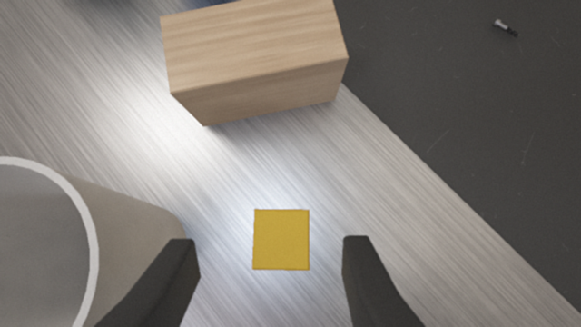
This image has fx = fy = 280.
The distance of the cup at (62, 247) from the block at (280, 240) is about 13.4 cm.
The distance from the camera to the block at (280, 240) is 17.0 cm.
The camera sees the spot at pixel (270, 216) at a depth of 17.3 cm.
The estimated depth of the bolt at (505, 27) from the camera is 23.7 cm.
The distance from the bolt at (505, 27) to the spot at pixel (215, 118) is 25.2 cm.
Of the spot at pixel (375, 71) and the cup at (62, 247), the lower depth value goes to the cup at (62, 247).
